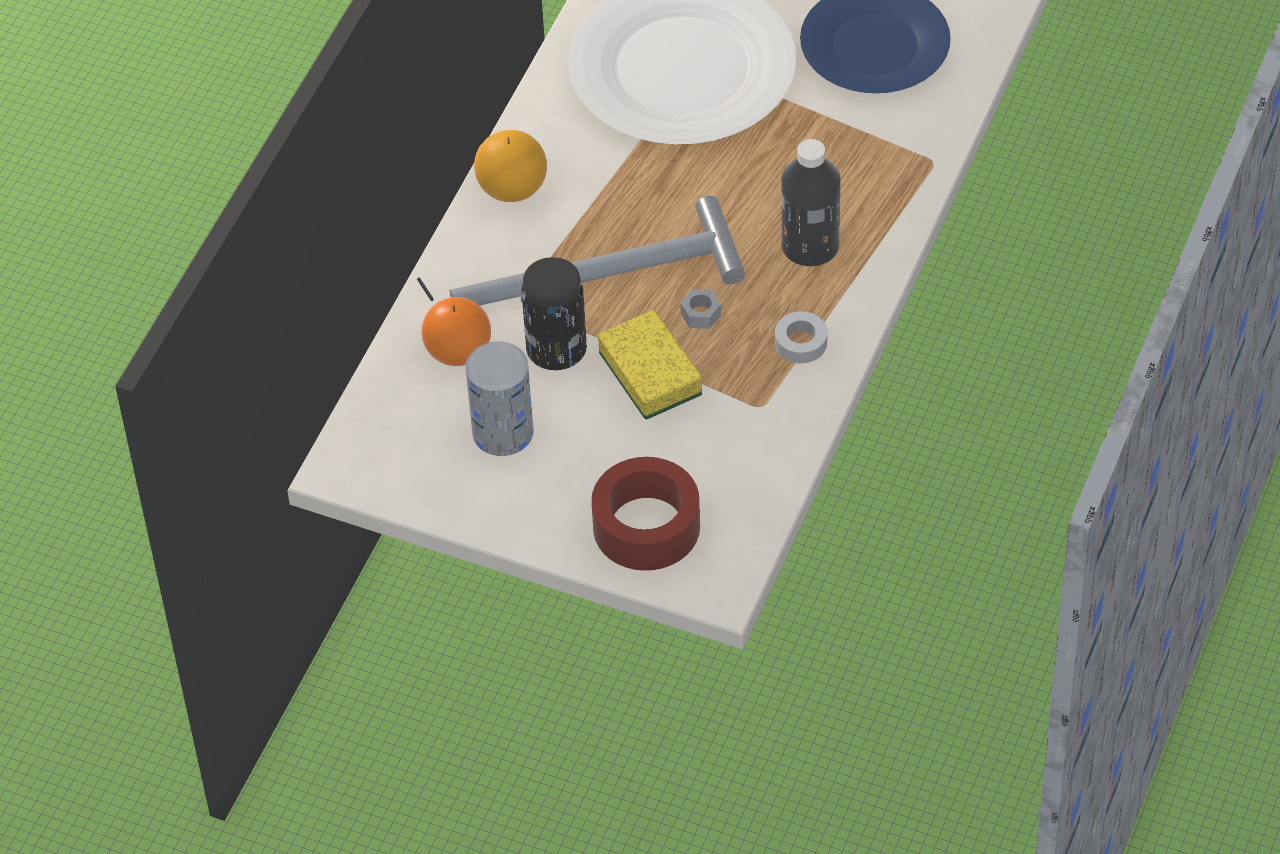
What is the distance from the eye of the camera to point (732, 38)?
4.535 meters

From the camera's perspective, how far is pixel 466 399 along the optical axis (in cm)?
422.9

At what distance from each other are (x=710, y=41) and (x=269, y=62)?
3.940ft

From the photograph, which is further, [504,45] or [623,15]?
[504,45]

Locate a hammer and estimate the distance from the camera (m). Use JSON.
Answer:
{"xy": [636, 258], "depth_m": 4.312}

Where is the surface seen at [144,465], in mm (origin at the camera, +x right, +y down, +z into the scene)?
(-536, 42, 4220)

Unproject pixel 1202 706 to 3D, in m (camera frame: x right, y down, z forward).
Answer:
(0.700, 0.348, 4.855)

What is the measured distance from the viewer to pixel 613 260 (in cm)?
430.9

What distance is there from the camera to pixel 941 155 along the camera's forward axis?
4.423 meters

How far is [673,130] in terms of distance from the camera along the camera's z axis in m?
4.440

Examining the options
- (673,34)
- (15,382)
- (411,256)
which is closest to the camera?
(673,34)

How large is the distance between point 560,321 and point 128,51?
160.8cm

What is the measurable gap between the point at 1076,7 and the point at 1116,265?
481 mm

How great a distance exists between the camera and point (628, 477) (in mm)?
4105

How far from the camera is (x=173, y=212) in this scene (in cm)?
539.8

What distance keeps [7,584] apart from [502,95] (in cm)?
89.5

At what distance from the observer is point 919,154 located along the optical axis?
442.3cm

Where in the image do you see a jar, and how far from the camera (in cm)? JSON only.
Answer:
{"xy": [554, 314], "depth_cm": 416.6}

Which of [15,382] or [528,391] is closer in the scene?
[528,391]
